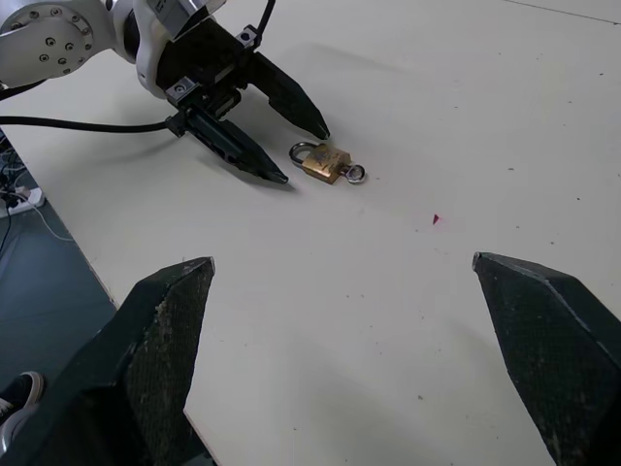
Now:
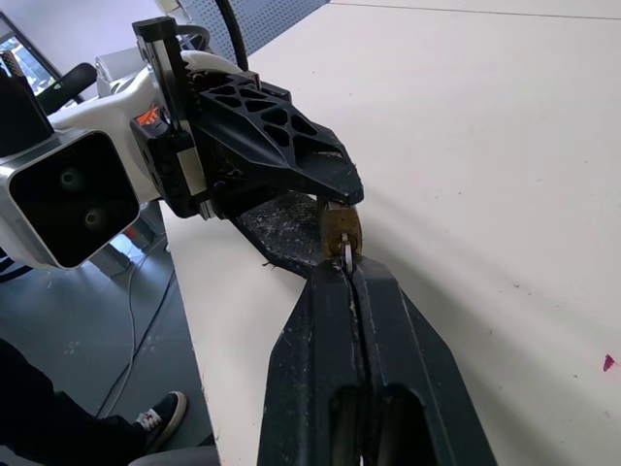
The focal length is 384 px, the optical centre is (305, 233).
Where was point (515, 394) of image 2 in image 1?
[377, 251]
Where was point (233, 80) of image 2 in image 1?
out of view
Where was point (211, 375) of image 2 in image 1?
[114, 290]
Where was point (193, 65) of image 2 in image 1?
out of view
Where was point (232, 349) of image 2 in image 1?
[133, 264]
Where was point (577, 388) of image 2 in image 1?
[415, 240]
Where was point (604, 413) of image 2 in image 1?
[429, 251]
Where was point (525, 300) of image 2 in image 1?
[380, 190]
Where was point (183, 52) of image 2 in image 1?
out of view
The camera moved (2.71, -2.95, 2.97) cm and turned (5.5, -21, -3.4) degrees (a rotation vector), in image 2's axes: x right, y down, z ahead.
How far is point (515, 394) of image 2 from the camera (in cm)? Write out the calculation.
In image 1: (377, 251)
Lens distortion: small
Without the rotation = (377, 251) rotated by (-5.5, 21, 3.4) degrees = (541, 304)
Disparity in y = 304 − 394 = -90 px
Pixels from centre = 304 − 233 = 71 px
Depth = (focal length × move down − pixels from centre × move ahead) / disparity = (384 × (-2.95) − 71 × 2.97) / (-90) = (-1132.8 − 210.87) / (-90) = -1343.67 / (-90) = 14.9 cm
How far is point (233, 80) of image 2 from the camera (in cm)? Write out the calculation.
In image 1: out of view, so can't triangulate
Depth ≈ 13.8 cm
